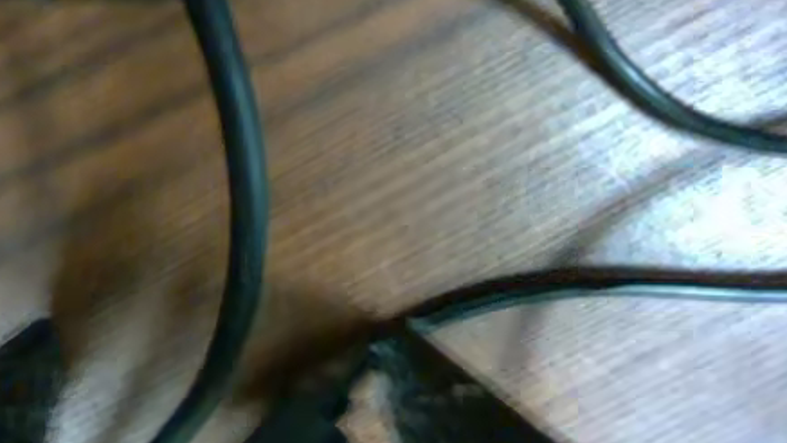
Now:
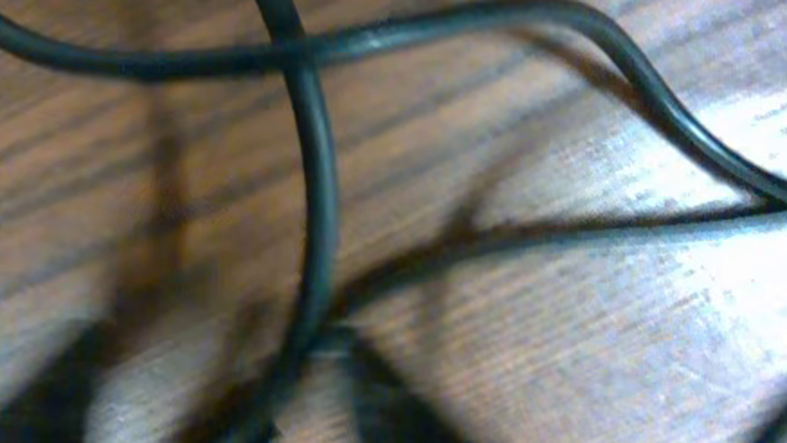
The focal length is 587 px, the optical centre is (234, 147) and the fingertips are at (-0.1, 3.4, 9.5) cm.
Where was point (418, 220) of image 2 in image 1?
[349, 135]
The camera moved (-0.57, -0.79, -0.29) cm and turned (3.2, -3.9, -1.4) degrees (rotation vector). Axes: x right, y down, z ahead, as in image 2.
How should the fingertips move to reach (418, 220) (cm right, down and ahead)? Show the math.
Match in image 1: (349, 135)
Lens distortion: small
Corrected for the turn = (349, 135) rotated by (-3.2, 3.9, 1.4) degrees = (391, 171)
Shift in y = 171 - 220 = -49 px
Pixels from centre = 171 - 147 = 24 px
Depth = (focal length * move down - pixels from centre * move ahead) / shift = (587 * (-0.79) - 24 * (-0.29)) / (-49) = (-463.73 - (-6.96)) / (-49) = -456.77 / (-49) = 9.3 cm
Right of the camera = (x - centre x) * depth / focal length = (418 - 234) * 9.3 / 587 = 2.9 cm
Down from the camera = (y - centre y) * depth / focal length = (220 - 147) * 9.3 / 587 = 1.2 cm
Offset = (right, down, depth) - fingertips = (2.9, 1.2, 9.3) - (-0.1, 3.4, 9.5) = (3.0, -2.2, -0.2) cm
Between the fingers? no
